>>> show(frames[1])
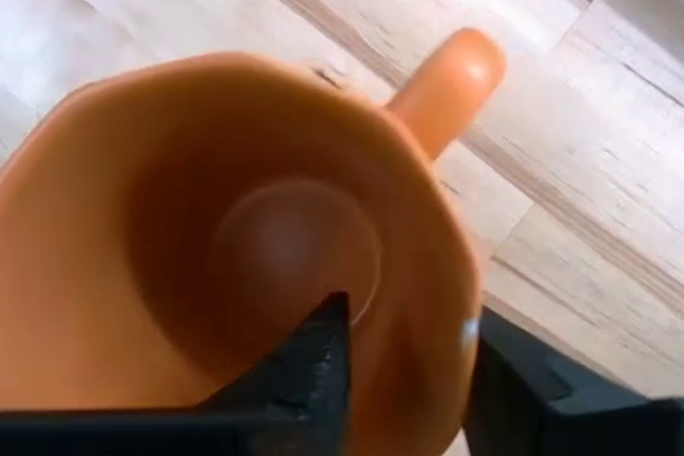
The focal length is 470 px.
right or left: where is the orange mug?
left
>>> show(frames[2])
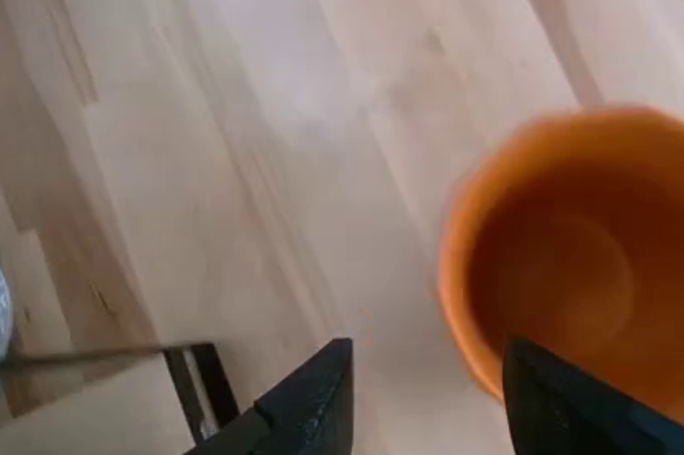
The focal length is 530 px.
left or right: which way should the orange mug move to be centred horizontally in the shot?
left
